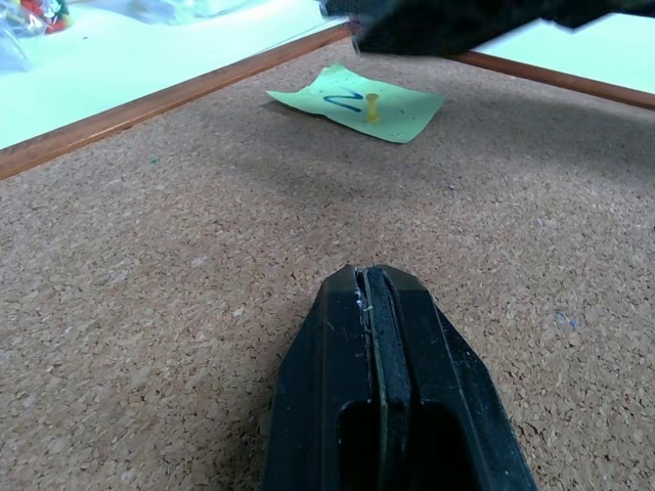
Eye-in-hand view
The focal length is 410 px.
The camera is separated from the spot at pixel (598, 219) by 0.145 m.
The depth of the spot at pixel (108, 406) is 0.091 m.
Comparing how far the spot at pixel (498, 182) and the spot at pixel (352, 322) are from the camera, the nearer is the spot at pixel (352, 322).
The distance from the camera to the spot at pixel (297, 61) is 0.253 m.
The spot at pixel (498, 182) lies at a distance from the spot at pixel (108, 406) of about 0.151 m.
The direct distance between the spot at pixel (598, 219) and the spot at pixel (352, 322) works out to 0.122 m.
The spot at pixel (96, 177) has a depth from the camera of 0.155 m.
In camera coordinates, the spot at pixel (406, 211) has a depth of 0.145 m.
